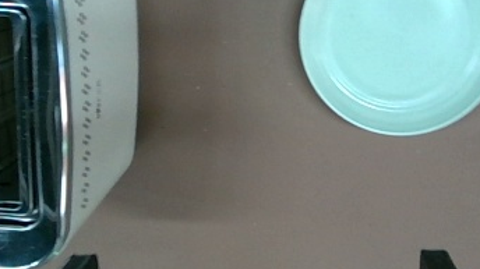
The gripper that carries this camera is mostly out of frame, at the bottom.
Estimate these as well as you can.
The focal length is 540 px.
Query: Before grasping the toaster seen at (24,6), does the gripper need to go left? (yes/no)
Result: yes
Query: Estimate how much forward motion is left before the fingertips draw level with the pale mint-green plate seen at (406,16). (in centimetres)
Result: Around 37 cm to go.
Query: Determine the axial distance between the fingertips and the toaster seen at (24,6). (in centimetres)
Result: Approx. 19 cm.
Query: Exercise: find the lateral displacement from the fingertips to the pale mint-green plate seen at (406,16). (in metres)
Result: Something like 0.12 m right.
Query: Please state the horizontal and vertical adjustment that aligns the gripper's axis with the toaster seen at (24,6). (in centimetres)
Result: You'd move 17 cm left and 8 cm up.
